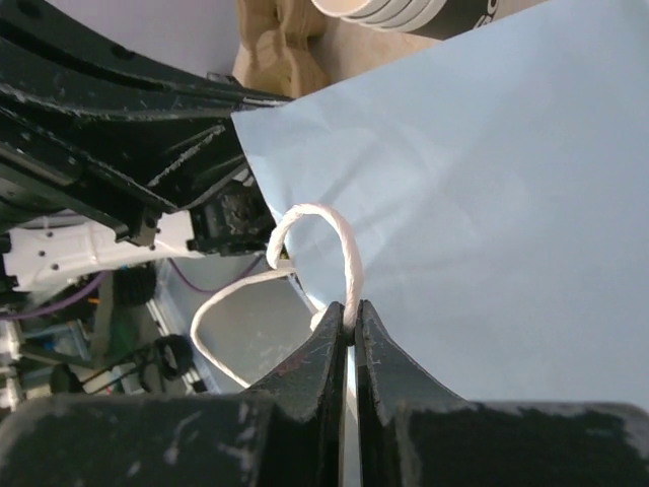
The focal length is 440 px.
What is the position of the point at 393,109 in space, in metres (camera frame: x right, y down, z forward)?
(0.031, -0.059, 0.192)

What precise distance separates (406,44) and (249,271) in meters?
0.420

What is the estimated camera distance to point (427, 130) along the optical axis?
191mm

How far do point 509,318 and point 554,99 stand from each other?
0.346ft

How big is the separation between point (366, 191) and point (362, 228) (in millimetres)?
16

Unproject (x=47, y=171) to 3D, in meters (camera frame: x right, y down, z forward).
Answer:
(-0.111, -0.029, 0.187)

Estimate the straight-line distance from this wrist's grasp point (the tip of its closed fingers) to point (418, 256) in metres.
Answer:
0.049

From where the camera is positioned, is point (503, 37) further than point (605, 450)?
Yes

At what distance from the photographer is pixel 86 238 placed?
0.493 meters

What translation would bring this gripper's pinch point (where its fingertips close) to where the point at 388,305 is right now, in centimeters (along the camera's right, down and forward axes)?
(1.7, 0.5, 3.3)

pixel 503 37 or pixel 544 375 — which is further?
pixel 503 37

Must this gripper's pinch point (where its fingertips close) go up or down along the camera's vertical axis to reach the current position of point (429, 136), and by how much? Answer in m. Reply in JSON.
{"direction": "up", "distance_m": 0.069}

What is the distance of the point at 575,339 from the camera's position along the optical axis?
0.182 meters

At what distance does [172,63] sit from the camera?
0.704m

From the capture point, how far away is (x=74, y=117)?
7.28 inches

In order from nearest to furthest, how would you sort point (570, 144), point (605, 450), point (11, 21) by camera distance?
1. point (605, 450)
2. point (11, 21)
3. point (570, 144)

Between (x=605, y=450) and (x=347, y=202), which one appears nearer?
(x=605, y=450)

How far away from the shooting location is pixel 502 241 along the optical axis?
18.6 centimetres

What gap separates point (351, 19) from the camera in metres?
0.297

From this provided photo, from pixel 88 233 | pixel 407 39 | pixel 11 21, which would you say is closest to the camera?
pixel 11 21

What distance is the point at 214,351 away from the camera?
851mm

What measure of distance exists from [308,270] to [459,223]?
6.8 centimetres

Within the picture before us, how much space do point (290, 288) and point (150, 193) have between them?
0.437 m

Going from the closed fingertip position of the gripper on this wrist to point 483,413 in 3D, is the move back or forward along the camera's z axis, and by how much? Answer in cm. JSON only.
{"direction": "back", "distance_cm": 11.7}

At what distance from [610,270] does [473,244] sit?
0.068 metres

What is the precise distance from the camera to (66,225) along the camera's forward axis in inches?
19.65

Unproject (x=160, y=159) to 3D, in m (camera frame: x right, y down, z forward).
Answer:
(-0.075, -0.039, 0.210)
